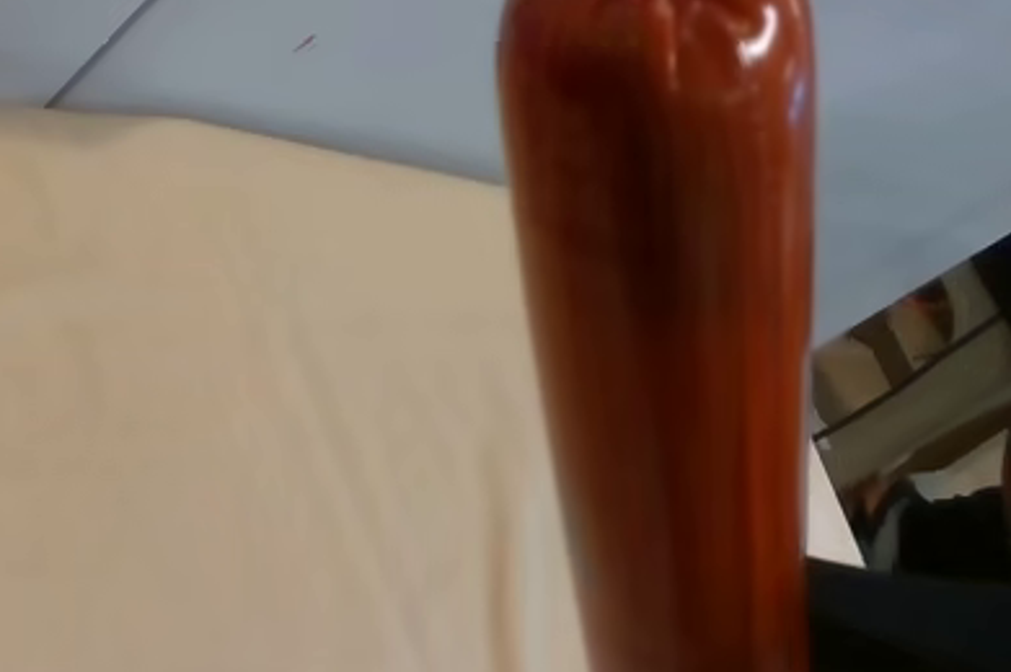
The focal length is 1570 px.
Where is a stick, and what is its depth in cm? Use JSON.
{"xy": [665, 319], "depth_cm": 14.1}
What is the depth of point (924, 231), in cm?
116.3
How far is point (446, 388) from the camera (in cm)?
68.1
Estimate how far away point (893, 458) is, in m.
2.13
